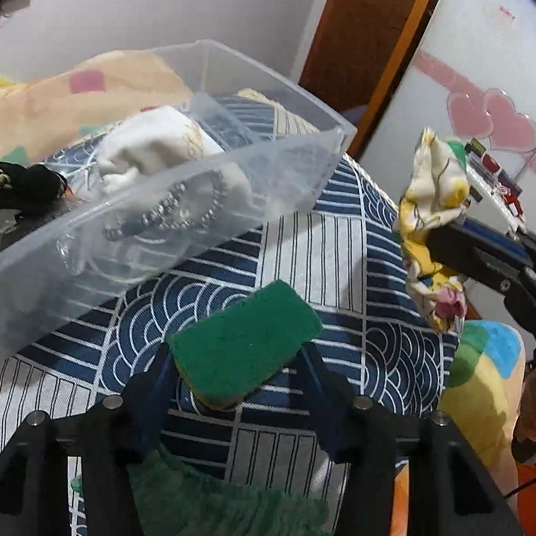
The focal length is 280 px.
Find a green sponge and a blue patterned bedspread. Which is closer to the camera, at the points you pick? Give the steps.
Green sponge: pixel (246, 336), depth ≈ 11.2 cm
Blue patterned bedspread: pixel (329, 259), depth ≈ 17.4 cm
Comparison: 11.2 < 17.4
Answer: green sponge
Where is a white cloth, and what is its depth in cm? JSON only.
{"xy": [149, 145], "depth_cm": 12.8}
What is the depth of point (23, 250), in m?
0.069
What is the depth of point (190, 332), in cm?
11.2
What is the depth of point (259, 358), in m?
0.108
